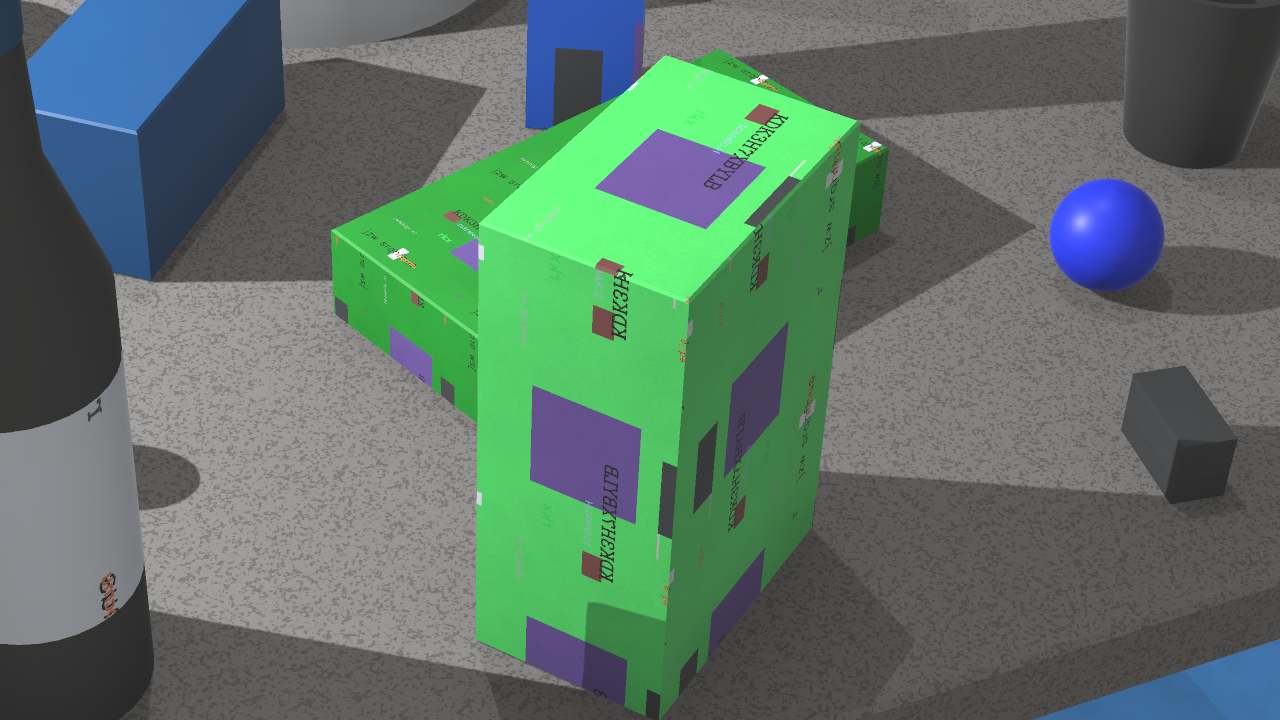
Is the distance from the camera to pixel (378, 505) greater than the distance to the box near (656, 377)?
yes
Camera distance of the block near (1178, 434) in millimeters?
803
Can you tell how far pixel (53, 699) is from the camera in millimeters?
701
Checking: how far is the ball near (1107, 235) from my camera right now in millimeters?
873
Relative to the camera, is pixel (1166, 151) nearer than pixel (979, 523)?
no
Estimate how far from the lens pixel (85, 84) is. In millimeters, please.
861
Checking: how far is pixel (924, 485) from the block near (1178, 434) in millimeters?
82
